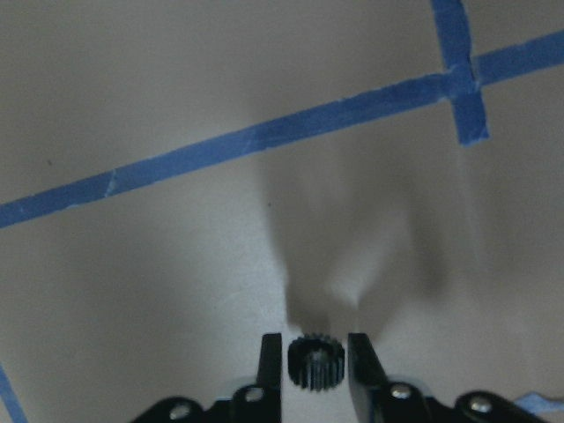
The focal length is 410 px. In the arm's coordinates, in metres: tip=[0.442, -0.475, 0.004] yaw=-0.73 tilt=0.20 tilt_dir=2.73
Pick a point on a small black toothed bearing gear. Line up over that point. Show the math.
Small black toothed bearing gear: at (315, 356)
Spot straight below the gripper: (314, 358)
Offset right in the image ≈ 0.002 m
Offset up in the image ≈ 0.006 m
Image right, in the arm's axes = (cos(yaw), sin(yaw)) = (cos(-0.73), sin(-0.73)) = (0.745, -0.667)
Image up, in the arm's axes = (-sin(yaw), cos(yaw)) = (0.667, 0.745)
Move = offset right × image right + offset up × image up = 0.002 × (0.745, -0.667) + 0.006 × (0.667, 0.745) = (0.005, 0.003) m
Goal = tip + move = (0.442, -0.475) + (0.005, 0.003) = (0.447, -0.472) m
Distance to move = √(0.005² + 0.003²) = 0.006 m
Lined up to begin with (within 0.02 m)? 0.006 < 0.02, so yes
